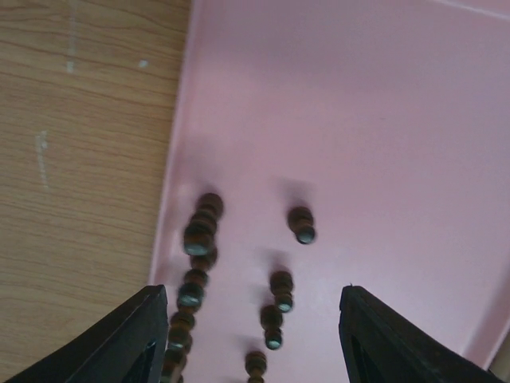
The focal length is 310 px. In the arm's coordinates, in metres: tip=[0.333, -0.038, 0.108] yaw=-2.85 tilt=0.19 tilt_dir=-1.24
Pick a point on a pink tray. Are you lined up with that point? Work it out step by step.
Pink tray: at (363, 109)
Going straight down, the gripper lands at: (255, 213)
Error right in the image ≈ 0.058 m
Error up in the image ≈ 0.059 m
Image right, in the arm's axes = (cos(yaw), sin(yaw)) = (cos(-2.85), sin(-2.85)) = (-0.958, -0.287)
Image up, in the arm's axes = (-sin(yaw), cos(yaw)) = (0.287, -0.958)
Move = error right × image right + error up × image up = 0.058 × (-0.958, -0.287) + 0.059 × (0.287, -0.958) = (-0.039, -0.073) m
New position = tip + move = (0.333, -0.038) + (-0.039, -0.073) = (0.294, -0.111) m
Distance to move = √((-0.039)² + (-0.073)²) = 0.083 m
Lined up (within 0.02 m)? 0.083 ≥ 0.02, so no
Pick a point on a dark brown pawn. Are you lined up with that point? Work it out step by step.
Dark brown pawn: at (300, 219)
Going straight down, the gripper lands at: (255, 213)
Error right in the image ≈ 0.025 m
Error up in the image ≈ 0.000 m
Image right, in the arm's axes = (cos(yaw), sin(yaw)) = (cos(-2.85), sin(-2.85)) = (-0.958, -0.287)
Image up, in the arm's axes = (-sin(yaw), cos(yaw)) = (0.287, -0.958)
Move = error right × image right + error up × image up = 0.025 × (-0.958, -0.287) + 0.000 × (0.287, -0.958) = (-0.024, -0.007) m
New position = tip + move = (0.333, -0.038) + (-0.024, -0.007) = (0.309, -0.045) m
Distance to move = √((-0.024)² + (-0.007)²) = 0.025 m
Lined up (within 0.02 m)? 0.025 ≥ 0.02, so no
